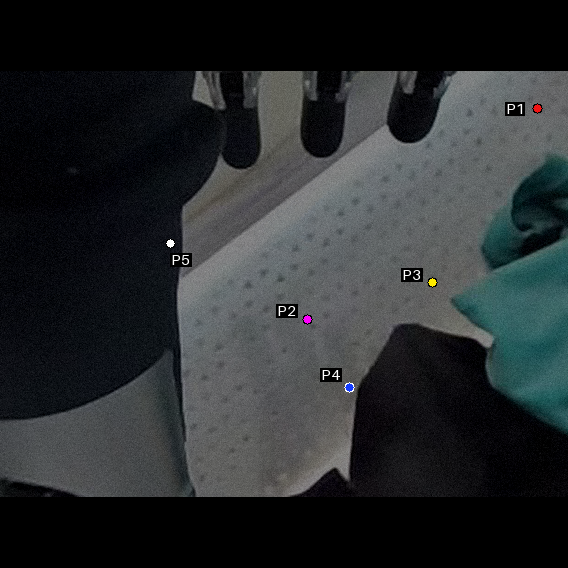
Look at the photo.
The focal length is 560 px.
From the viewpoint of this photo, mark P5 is 68 mm away.
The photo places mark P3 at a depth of 272 mm.
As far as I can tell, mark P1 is 260 mm from the camera.
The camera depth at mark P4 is 269 mm.
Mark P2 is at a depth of 254 mm.
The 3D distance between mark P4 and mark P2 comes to 41 mm.
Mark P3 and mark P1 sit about 100 mm from each other.
